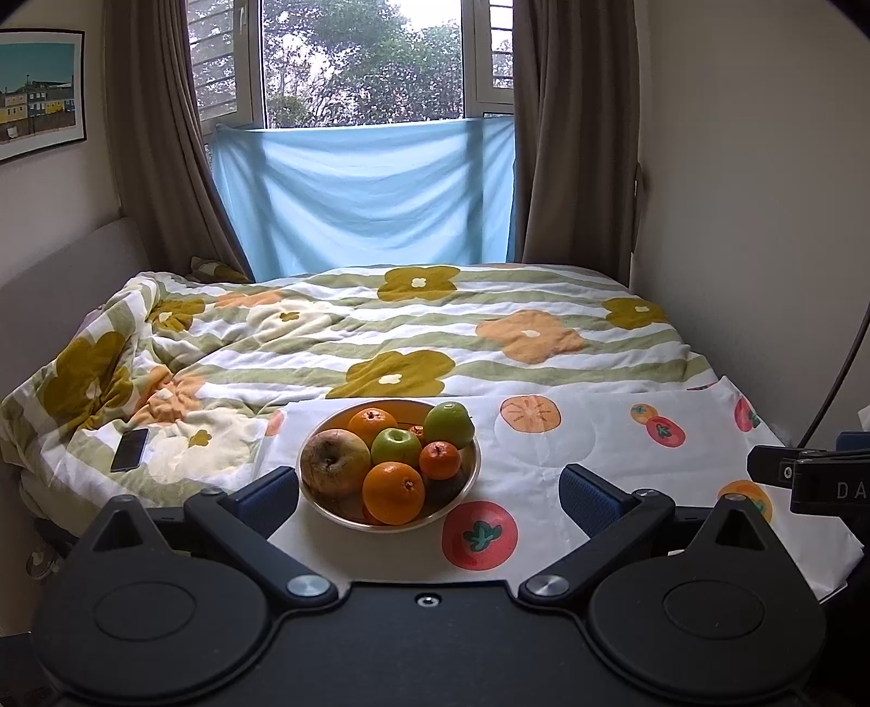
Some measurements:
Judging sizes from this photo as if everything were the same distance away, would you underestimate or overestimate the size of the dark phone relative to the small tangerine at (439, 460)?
underestimate

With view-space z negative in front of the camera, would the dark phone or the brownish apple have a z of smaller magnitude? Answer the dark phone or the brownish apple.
the brownish apple

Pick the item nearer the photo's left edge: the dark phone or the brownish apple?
the dark phone

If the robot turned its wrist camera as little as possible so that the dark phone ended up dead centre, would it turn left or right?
left

